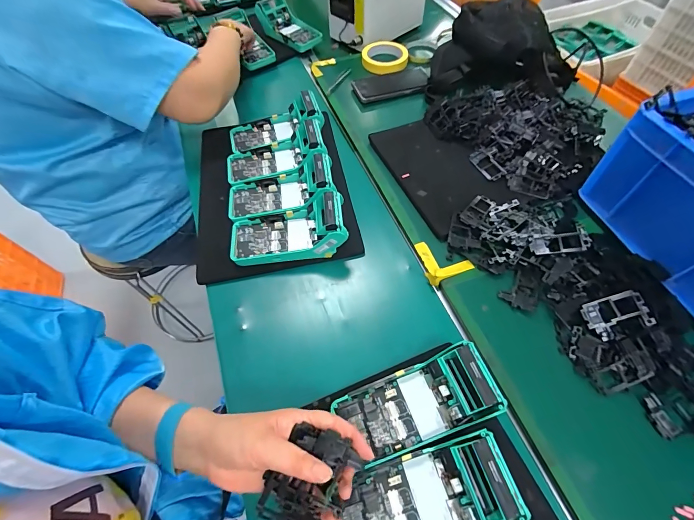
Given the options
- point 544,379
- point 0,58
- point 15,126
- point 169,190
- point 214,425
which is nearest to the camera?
point 214,425

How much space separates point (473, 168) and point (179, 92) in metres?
0.49

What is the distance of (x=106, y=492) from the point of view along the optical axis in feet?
0.77

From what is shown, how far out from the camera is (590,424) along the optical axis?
14.25 inches

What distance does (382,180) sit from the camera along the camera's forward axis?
22.25 inches

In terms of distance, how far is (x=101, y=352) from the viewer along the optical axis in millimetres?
348

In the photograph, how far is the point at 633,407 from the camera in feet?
1.19

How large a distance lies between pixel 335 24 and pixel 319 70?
17.6cm

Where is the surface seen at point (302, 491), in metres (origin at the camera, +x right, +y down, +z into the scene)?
(-0.039, 0.204, 0.292)

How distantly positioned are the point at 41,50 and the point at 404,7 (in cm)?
73.4

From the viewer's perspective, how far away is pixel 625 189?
1.483 feet

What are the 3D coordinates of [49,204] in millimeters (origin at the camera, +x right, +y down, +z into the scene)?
(-549, -102, 616)

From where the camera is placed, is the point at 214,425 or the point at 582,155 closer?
the point at 214,425

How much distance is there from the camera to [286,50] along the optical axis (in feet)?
2.73

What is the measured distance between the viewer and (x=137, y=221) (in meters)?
0.71

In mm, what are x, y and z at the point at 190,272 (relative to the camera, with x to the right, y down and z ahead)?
(-604, 49, 1288)

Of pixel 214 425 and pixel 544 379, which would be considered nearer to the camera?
pixel 214 425

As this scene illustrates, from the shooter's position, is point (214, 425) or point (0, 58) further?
point (0, 58)

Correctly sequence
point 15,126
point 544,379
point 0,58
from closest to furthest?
point 544,379 < point 0,58 < point 15,126

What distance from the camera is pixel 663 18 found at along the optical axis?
45.69 inches

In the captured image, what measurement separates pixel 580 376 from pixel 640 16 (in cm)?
235.9

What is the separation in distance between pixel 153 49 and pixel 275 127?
0.745ft

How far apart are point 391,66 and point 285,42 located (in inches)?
11.45
